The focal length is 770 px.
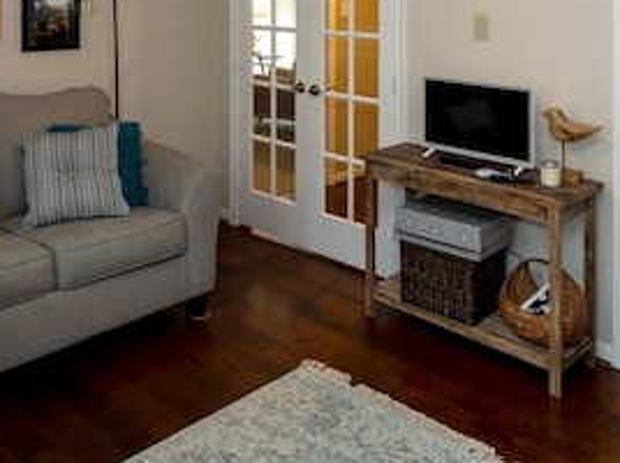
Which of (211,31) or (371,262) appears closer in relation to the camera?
(371,262)

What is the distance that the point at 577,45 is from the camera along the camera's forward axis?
331 cm

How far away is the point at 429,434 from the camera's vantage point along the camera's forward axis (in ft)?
9.40

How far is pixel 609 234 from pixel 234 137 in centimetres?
227

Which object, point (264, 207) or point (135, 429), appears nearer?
point (135, 429)

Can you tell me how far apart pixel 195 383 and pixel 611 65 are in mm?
2091

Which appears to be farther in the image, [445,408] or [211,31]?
[211,31]

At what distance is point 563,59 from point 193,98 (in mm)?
2212

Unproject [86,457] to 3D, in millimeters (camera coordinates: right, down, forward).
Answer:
(-742, 731, 2596)

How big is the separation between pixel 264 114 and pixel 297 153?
13.6 inches

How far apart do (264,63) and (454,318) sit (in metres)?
1.92

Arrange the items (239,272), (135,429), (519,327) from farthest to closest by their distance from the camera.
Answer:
1. (239,272)
2. (519,327)
3. (135,429)

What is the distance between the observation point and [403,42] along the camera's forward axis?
388 cm

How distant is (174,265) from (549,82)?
1.81 meters

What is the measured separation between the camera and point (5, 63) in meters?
3.67

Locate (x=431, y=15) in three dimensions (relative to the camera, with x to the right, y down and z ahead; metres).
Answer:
(0.59, -1.06, 3.76)

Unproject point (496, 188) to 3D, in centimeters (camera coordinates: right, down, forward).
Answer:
(73, -19, 323)

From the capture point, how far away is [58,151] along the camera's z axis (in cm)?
332

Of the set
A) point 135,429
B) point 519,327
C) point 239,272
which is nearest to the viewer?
point 135,429

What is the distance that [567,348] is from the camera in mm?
3296

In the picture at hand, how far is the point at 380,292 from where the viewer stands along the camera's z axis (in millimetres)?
3781

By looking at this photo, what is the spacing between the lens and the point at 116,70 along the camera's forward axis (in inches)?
165

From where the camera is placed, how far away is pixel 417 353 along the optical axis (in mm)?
3481
